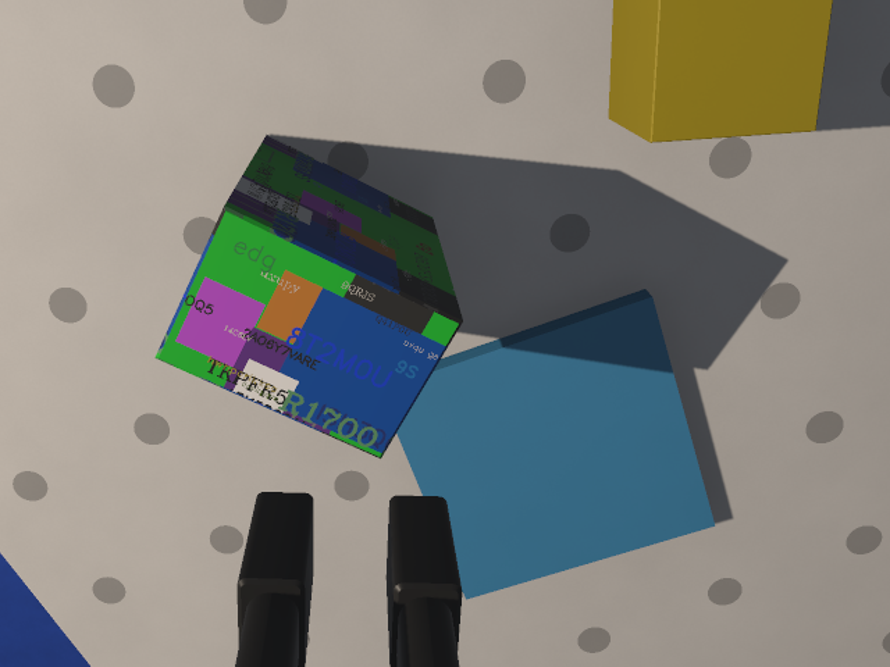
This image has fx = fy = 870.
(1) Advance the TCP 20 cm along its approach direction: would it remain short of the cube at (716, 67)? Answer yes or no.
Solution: No.
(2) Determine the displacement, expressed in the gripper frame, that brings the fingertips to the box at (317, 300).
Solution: Left: 0.9 cm; up: 0.7 cm; forward: 8.4 cm.
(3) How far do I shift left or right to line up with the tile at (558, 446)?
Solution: Right: 7.2 cm.
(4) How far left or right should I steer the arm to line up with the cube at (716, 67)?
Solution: Right: 9.3 cm.
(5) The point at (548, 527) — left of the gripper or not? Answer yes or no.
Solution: No.
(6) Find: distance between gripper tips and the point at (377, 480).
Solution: Roughly 20.6 cm.
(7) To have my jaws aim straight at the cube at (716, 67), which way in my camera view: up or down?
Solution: Up.
